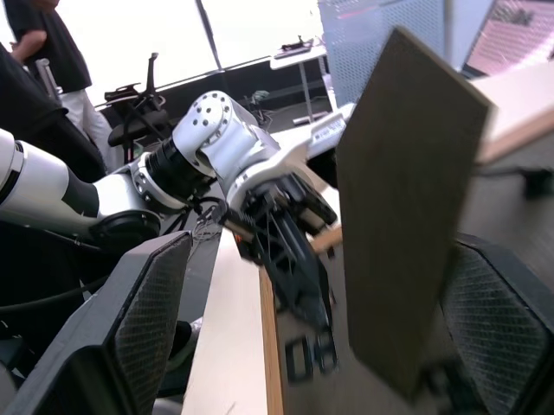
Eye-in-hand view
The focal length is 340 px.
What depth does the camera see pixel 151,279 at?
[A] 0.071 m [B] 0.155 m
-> [A] 0.071 m
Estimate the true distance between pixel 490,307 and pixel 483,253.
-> 0.012 m
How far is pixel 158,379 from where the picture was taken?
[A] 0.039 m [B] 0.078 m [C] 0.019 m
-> [B] 0.078 m
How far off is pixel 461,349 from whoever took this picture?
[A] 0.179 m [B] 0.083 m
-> [B] 0.083 m
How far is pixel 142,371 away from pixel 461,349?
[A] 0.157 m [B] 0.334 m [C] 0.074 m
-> [C] 0.074 m
